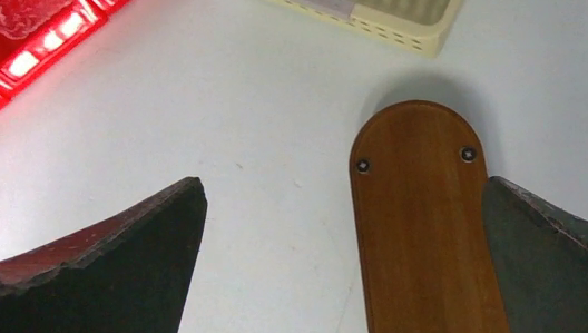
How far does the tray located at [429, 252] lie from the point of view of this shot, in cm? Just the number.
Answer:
34.0
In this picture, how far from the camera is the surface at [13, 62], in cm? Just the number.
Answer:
45.2
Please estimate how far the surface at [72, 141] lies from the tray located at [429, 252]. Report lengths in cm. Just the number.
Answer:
34.6
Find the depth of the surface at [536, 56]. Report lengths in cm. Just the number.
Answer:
35.6
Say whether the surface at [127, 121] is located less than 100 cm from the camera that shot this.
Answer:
Yes
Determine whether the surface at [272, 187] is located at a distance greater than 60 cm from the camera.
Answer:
No
